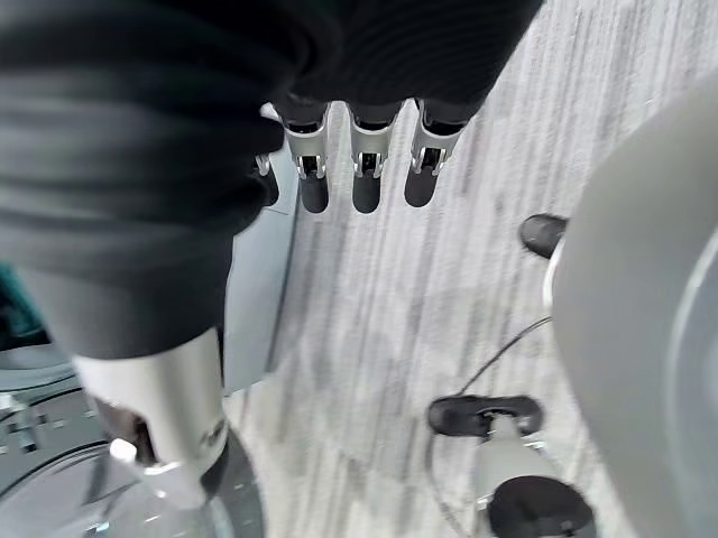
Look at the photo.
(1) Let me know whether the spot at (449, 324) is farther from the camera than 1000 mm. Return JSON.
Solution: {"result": false}
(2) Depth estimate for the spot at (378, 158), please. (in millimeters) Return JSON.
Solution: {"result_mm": 158}
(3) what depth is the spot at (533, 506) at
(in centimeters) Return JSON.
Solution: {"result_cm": 32}
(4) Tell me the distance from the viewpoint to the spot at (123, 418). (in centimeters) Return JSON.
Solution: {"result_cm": 7}
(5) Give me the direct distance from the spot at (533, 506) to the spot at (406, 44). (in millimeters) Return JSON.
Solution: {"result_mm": 383}
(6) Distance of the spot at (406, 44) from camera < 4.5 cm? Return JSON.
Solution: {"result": false}
